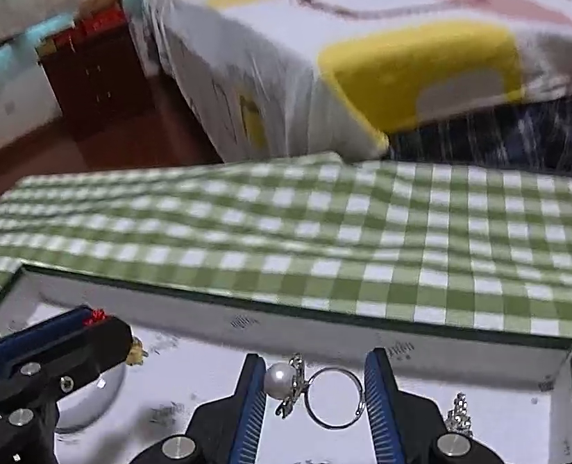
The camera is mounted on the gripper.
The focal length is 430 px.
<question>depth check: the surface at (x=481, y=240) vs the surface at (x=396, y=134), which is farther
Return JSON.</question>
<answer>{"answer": "surface at (x=396, y=134)"}</answer>
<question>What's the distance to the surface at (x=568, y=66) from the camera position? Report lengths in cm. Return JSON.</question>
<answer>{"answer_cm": 39.3}</answer>
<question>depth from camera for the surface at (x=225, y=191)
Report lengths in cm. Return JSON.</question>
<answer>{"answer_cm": 33.2}</answer>
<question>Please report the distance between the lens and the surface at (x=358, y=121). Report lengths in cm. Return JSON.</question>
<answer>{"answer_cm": 34.0}</answer>
